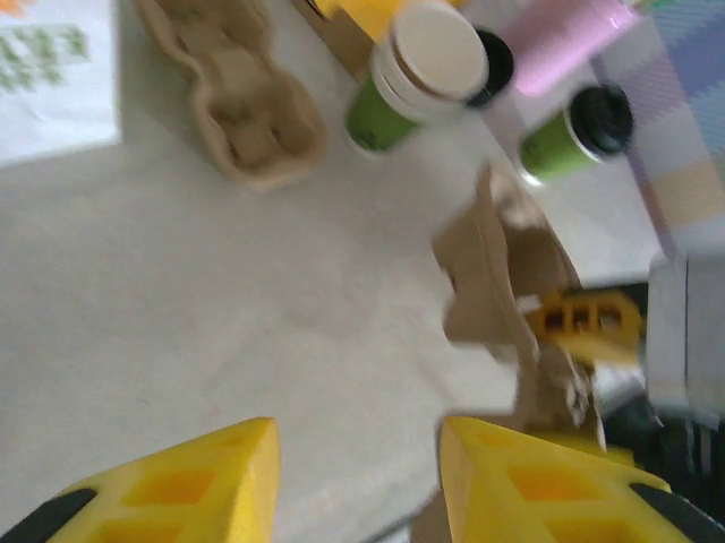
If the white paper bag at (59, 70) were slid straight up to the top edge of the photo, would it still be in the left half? yes
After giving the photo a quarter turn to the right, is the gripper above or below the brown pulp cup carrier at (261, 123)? below
